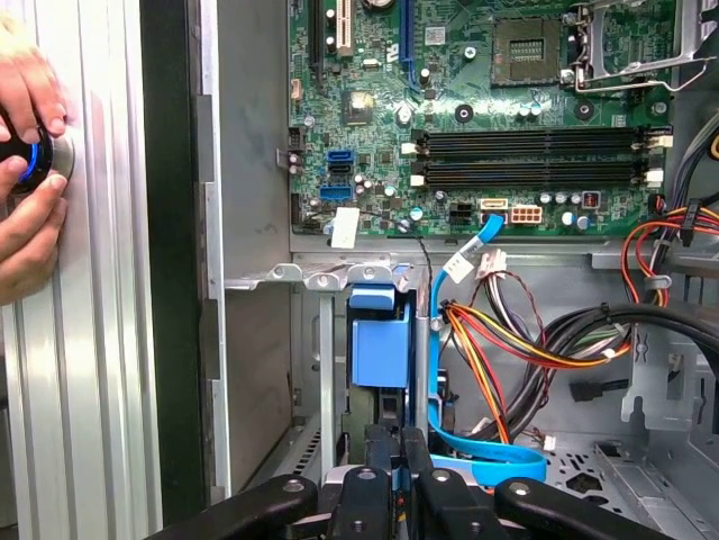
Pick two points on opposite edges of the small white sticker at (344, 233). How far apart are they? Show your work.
Real size ≈ 2.3 cm
Opposite edges: (342, 248), (348, 209)
Apparent size = √((348 - 342)² + (248 - 209)²) = 39 px
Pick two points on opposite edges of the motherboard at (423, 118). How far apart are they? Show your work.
Real size ≈ 24.2 cm
Opposite edges: (290, 118), (669, 118)
Apparent size = 669 - 290 = 379 px
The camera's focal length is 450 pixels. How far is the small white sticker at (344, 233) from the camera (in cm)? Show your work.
Depth = focal length × real size / apparent size = 450 × 2.3 / 39 = 26.5 cm
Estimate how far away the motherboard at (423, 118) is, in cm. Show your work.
Depth = focal length × real size / apparent size = 450 × 24.2 / 379 = 28.7 cm
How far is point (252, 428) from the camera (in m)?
0.25
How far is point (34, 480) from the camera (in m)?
0.40
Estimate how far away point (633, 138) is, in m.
0.27
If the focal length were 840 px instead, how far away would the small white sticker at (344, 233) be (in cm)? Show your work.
Depth = focal length × real size / apparent size = 840 × 2.3 / 39 = 49.5 cm
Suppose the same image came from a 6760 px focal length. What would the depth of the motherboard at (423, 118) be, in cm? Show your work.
Depth = focal length × real size / apparent size = 6760 × 24.2 / 379 = 431.6 cm
